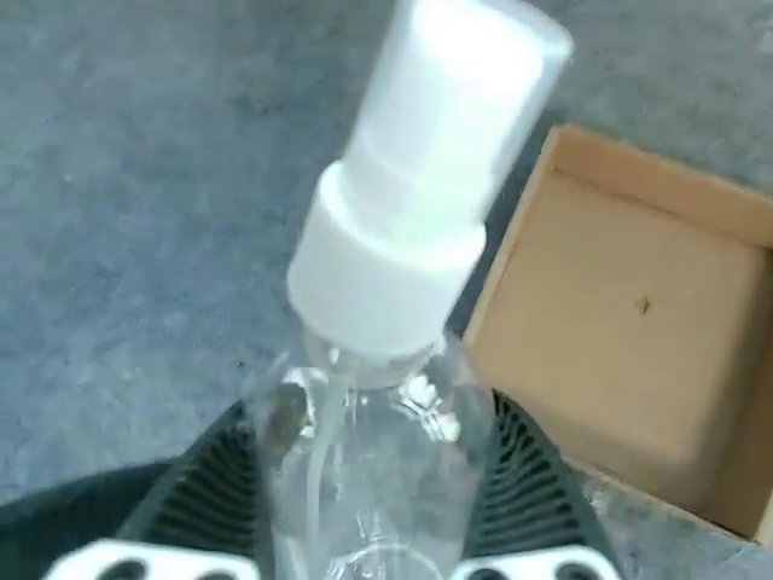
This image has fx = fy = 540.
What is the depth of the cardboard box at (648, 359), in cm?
26.8
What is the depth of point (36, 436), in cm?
31.0
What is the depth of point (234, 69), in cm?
35.4
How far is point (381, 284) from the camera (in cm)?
8.0
